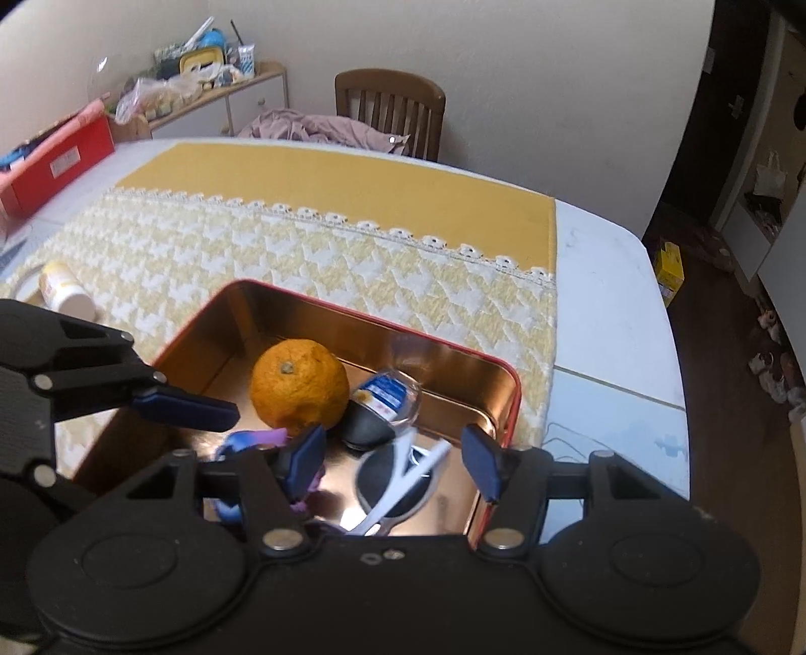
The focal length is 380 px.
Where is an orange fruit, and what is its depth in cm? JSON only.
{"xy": [300, 385], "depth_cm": 17.7}
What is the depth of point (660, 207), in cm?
194.4
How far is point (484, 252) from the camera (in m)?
0.345
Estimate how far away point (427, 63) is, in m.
0.880
